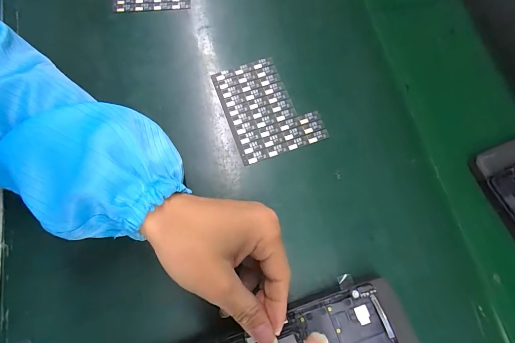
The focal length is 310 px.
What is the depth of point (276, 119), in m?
0.30
